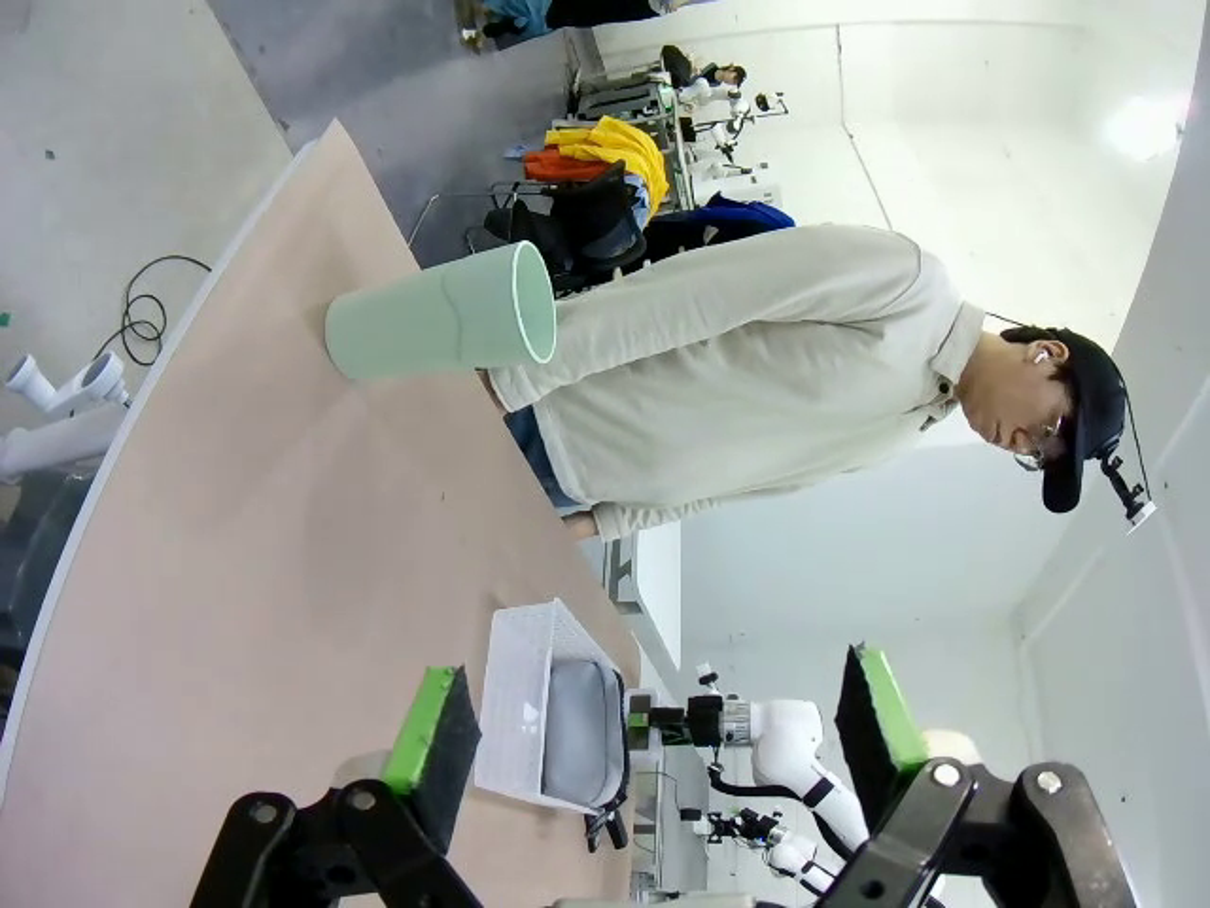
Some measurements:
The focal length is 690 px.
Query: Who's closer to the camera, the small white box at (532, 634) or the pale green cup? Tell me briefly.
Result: Closer: the pale green cup
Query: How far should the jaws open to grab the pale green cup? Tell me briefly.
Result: 2.8 inches, roughly.
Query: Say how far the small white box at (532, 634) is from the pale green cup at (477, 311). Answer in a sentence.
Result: It's about 15.1 inches.
